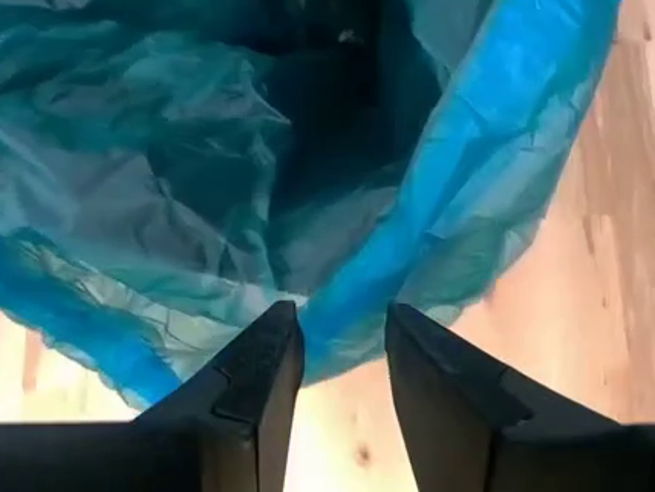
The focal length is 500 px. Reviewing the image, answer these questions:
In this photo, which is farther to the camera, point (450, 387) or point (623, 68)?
point (623, 68)

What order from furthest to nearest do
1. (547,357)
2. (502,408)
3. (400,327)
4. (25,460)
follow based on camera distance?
(547,357), (400,327), (502,408), (25,460)

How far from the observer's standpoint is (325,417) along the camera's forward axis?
0.348m

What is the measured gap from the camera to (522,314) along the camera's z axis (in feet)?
1.126

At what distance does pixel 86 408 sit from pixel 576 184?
39.6cm

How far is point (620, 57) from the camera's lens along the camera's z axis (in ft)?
1.197

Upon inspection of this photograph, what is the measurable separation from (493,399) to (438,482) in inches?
0.85

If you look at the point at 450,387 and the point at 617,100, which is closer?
the point at 450,387

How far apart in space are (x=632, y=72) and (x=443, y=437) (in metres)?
0.381

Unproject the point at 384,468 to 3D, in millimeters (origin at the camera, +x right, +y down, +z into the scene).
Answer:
(38, 150, 337)

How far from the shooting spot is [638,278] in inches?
13.30

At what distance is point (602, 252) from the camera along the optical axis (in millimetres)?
344

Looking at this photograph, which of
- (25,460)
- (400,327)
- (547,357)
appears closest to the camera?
(25,460)

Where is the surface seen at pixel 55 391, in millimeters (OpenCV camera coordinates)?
(-212, 114, 376)

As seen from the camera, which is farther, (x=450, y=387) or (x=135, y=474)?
(x=450, y=387)

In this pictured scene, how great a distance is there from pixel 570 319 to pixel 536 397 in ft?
1.000

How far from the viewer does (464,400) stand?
2.69 inches

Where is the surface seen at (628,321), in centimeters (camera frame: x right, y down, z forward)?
(19.7, 4.9, 33.4)

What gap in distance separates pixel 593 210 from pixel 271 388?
34.3 cm

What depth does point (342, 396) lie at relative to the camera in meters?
0.349

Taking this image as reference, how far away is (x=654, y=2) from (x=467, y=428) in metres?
0.424

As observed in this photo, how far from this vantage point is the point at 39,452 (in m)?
0.034

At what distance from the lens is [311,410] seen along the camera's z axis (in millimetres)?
350
